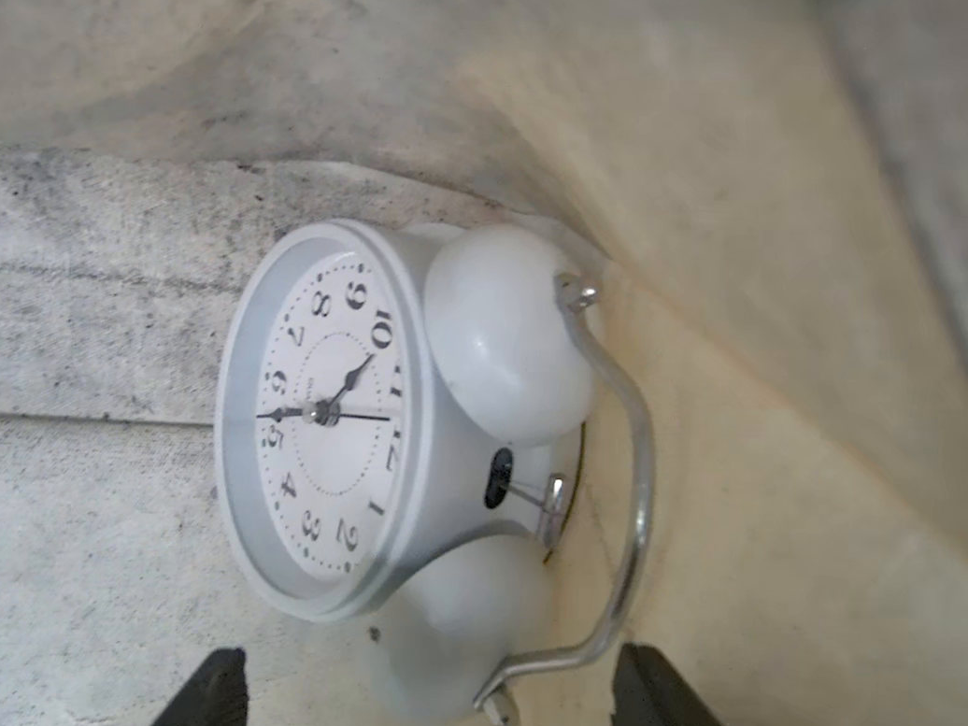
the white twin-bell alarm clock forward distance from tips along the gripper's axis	6 cm
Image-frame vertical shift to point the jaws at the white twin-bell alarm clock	Up
